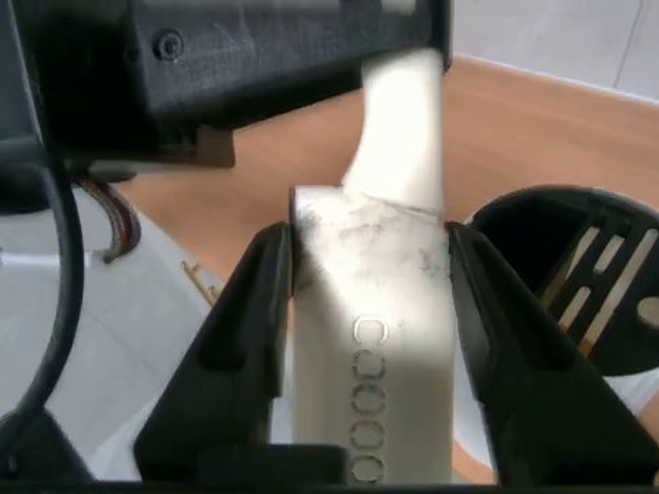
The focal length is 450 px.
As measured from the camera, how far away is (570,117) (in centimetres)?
66.3

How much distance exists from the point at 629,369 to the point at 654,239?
92 millimetres

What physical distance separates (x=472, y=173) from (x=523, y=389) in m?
0.589

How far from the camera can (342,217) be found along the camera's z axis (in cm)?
12.3

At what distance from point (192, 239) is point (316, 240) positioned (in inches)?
22.90

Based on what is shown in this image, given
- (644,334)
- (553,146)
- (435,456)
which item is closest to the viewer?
(435,456)

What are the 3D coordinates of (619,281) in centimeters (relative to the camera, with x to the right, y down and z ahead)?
(17.2, 2.1, 26.2)

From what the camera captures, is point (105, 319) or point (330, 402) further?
point (105, 319)

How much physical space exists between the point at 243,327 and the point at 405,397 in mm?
47

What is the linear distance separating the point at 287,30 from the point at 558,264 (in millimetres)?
233

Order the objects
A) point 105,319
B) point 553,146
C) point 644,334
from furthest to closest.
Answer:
point 105,319, point 553,146, point 644,334

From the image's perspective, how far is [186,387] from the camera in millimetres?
78

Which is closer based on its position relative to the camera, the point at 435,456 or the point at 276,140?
the point at 435,456

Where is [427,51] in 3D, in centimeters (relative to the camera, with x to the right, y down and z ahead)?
(2.8, -5.6, 12.8)

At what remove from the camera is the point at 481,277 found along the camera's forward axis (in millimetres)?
104

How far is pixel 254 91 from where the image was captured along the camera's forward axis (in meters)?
0.124

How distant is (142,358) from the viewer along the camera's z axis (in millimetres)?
1254

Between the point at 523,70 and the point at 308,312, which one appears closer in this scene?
the point at 308,312

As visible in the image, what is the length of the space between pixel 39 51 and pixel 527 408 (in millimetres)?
131

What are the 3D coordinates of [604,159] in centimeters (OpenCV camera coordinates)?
(36.9, -11.7, 59.3)

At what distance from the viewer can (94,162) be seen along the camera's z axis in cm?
12.6

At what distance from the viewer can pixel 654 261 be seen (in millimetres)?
263

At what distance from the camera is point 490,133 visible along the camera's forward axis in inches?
26.58
